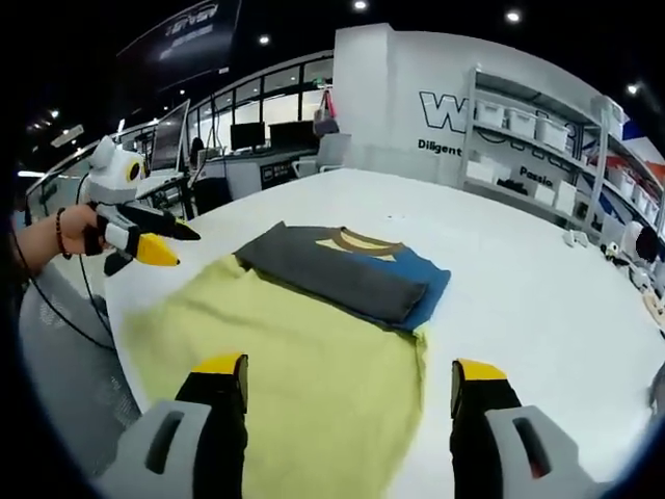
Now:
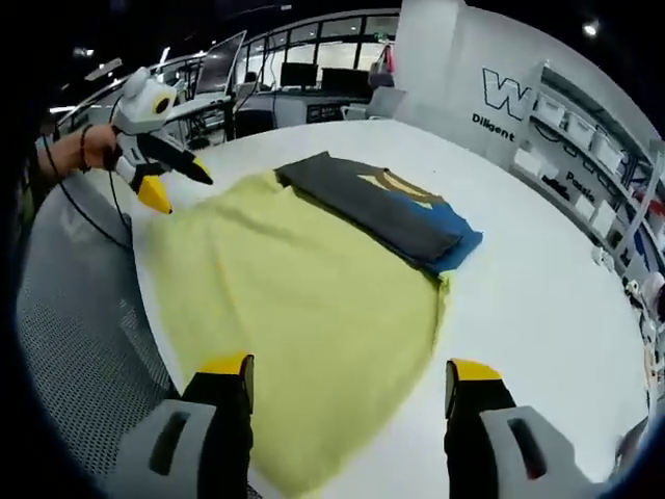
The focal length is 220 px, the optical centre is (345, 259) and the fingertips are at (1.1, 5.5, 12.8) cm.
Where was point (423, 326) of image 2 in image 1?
[406, 388]
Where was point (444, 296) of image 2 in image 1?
[422, 352]
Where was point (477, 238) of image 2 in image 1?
[445, 278]
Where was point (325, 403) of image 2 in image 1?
[330, 477]
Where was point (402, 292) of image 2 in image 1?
[379, 359]
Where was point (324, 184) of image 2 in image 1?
[284, 261]
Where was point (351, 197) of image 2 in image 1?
[312, 269]
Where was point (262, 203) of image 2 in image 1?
[228, 292]
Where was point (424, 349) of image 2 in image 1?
[412, 409]
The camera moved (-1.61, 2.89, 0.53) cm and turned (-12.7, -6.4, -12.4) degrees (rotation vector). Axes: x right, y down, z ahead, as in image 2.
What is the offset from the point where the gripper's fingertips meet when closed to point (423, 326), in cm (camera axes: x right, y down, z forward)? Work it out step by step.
Match in image 1: (406, 388)
Lens distortion: too large to triangulate
Estimated depth ≈ 18.7 cm
Right of the camera ≈ 7.2 cm
Down from the camera ≈ 6.2 cm
From the fingertips = (right, down, depth) − fingertips = (7.2, 6.2, 18.7) − (1.1, 5.5, 12.8) = (6.1, 0.7, 5.9) cm
Is that point where the fingertips would close? no
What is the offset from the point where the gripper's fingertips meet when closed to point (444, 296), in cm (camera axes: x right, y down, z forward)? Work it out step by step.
Match in image 1: (422, 352)
Lens distortion: too large to triangulate
Estimated depth ≈ 20.1 cm
Right of the camera ≈ 9.8 cm
Down from the camera ≈ 3.7 cm
From the fingertips = (right, down, depth) − fingertips = (9.8, 3.7, 20.1) − (1.1, 5.5, 12.8) = (8.7, -1.8, 7.3) cm
Is that point where the fingertips would close? no
